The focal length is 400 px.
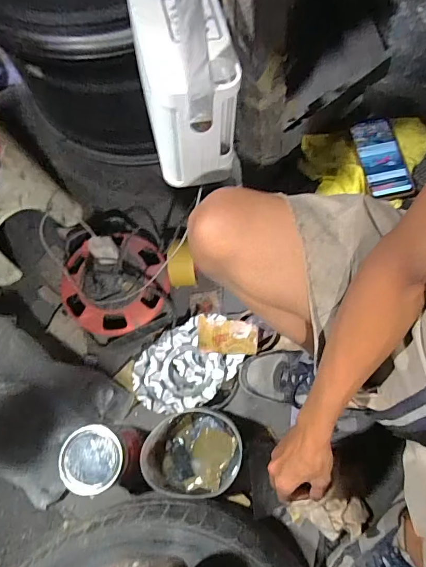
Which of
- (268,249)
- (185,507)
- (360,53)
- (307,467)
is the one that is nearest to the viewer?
(268,249)

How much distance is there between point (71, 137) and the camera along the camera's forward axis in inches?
36.75

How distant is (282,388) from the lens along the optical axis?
2.292ft

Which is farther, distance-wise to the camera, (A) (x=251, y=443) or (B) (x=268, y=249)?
(A) (x=251, y=443)

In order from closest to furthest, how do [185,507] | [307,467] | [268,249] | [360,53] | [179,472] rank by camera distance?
[268,249] → [307,467] → [185,507] → [179,472] → [360,53]

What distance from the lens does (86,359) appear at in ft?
2.663

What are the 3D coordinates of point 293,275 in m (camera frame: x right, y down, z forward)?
(0.093, -0.007, 0.447)

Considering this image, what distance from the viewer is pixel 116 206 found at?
0.922 metres

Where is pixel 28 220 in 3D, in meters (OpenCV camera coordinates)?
(-0.382, -0.129, 0.890)

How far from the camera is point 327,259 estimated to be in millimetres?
441

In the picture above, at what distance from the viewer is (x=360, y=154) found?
675 millimetres

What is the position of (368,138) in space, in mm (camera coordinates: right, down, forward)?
(268, -247, 680)

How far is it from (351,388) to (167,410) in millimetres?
401

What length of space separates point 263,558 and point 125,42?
794mm

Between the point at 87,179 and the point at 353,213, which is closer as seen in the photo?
the point at 353,213

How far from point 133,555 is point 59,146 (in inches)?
33.64

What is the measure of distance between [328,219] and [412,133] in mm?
363

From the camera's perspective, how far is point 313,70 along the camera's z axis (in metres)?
0.985

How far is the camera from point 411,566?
525mm

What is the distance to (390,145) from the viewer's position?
2.200ft

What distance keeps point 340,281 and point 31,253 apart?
0.726m

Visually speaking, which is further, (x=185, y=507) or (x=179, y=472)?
(x=179, y=472)

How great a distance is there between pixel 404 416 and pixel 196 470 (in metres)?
0.389
